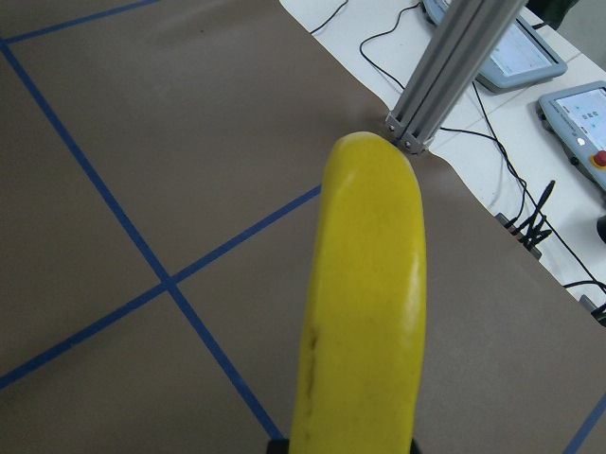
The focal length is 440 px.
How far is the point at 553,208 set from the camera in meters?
0.772

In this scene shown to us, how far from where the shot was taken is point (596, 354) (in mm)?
527

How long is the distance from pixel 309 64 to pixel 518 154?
43.9 centimetres

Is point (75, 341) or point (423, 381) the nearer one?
point (75, 341)

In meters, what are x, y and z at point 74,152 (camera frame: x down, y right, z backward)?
(-0.085, -0.267, -0.508)

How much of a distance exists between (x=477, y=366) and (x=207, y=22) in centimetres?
60.2

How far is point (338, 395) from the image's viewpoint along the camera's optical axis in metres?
0.113

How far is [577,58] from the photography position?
1017 mm

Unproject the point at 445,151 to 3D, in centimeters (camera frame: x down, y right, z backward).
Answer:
(-13.3, 25.6, -78.6)

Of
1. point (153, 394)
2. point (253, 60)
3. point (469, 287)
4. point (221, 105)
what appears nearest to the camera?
point (153, 394)

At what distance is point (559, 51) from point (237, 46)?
79.5 centimetres

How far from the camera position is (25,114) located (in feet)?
1.700

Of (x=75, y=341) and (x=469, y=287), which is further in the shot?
(x=469, y=287)

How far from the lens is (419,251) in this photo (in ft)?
0.415

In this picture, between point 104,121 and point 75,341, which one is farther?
point 104,121

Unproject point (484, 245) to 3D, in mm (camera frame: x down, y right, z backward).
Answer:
(26, 236, -568)

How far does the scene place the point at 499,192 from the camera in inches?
30.11

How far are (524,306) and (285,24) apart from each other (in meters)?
0.542

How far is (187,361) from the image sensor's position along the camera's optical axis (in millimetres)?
425

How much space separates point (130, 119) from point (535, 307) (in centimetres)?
55.6

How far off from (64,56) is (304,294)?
444 millimetres

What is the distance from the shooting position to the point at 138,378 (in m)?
0.409

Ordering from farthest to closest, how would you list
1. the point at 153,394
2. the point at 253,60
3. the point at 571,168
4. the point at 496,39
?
the point at 571,168 > the point at 253,60 > the point at 496,39 > the point at 153,394
